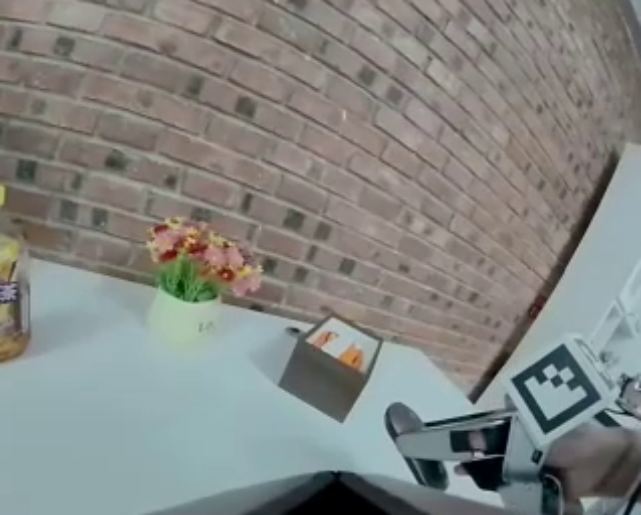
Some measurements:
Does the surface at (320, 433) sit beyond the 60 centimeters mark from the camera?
no
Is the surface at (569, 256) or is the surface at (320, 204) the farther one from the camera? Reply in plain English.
Of the surface at (569, 256) and the surface at (320, 204), the camera is farther from the surface at (569, 256).
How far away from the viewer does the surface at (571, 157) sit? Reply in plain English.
The depth of the surface at (571, 157) is 97.2 centimeters.
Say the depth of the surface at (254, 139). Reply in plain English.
From where the picture was taken, the surface at (254, 139) is about 62.6 centimeters away.
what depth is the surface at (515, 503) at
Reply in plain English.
The surface at (515, 503) has a depth from the camera of 17.1 centimeters.
